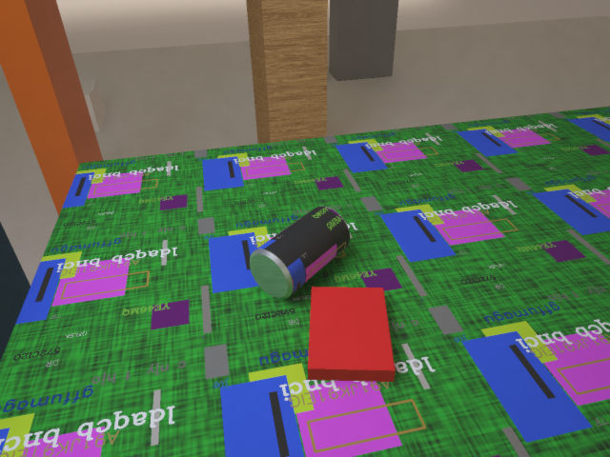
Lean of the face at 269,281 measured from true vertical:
0 degrees
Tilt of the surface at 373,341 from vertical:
90 degrees
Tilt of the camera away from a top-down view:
55 degrees
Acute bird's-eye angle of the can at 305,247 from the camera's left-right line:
52 degrees
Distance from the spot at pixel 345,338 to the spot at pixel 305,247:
5 in
